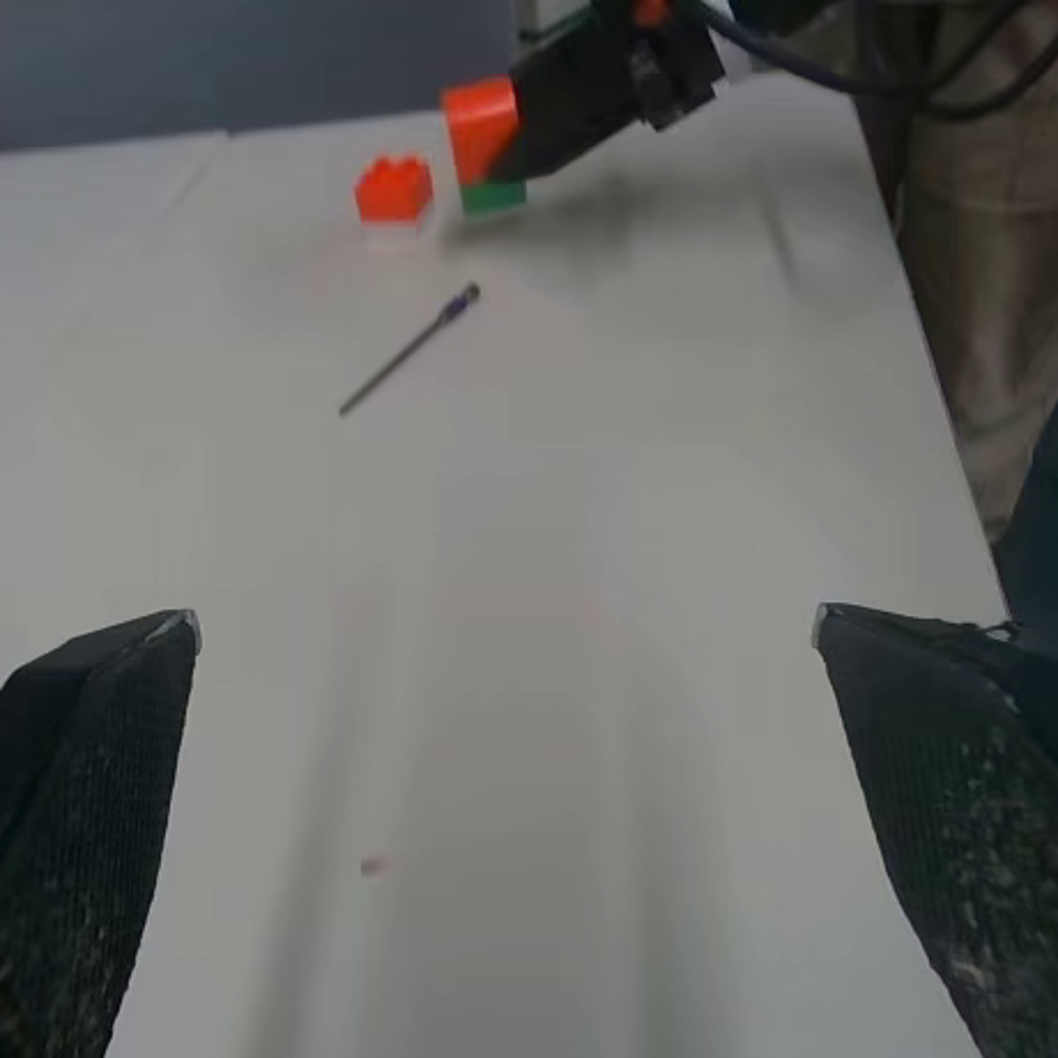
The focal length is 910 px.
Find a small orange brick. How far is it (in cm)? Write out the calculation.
Position in the image: (394, 189)
Opposite edges: (355, 189), (433, 189)
Size in pixels = 433 - 355 = 78 px
Real size ≈ 4.3 cm
Depth = focal length * real size / size in pixels = 910 * 4.3 / 78 = 50.2 cm
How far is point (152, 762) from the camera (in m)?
0.09
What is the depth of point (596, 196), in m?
0.49
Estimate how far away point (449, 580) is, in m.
0.31
